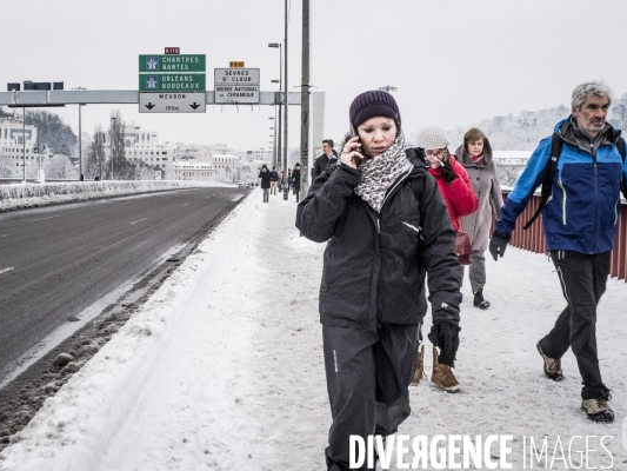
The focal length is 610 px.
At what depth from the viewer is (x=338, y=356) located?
276 centimetres

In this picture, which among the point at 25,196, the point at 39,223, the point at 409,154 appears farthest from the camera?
the point at 25,196

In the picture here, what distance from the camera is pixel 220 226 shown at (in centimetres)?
1526

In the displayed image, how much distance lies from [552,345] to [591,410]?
76 centimetres

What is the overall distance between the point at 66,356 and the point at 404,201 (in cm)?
333

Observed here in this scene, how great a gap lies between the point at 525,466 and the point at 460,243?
111 inches

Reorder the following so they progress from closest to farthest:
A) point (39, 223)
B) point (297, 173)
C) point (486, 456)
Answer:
point (486, 456) < point (39, 223) < point (297, 173)

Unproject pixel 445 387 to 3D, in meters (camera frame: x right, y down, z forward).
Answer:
(0.96, 1.11, 4.50)

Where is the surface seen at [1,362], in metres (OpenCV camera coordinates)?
(-2.46, 1.00, 4.80)

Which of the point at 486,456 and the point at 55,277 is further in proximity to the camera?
the point at 55,277

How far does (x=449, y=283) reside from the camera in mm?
2771

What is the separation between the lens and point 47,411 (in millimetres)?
3502

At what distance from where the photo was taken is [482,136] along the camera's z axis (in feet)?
22.8

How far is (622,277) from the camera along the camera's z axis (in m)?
8.52

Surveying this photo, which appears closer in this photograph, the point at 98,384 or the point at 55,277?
the point at 98,384

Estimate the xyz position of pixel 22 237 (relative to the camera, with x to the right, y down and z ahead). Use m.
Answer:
(-6.28, 0.04, 13.15)

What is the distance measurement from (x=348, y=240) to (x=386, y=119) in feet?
1.90

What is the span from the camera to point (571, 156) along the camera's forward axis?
13.4ft

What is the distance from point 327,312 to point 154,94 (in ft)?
104

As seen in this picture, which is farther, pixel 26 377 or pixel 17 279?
pixel 17 279

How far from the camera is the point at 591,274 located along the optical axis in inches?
161

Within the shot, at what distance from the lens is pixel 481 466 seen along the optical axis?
3.37 metres

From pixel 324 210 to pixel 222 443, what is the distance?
168 cm
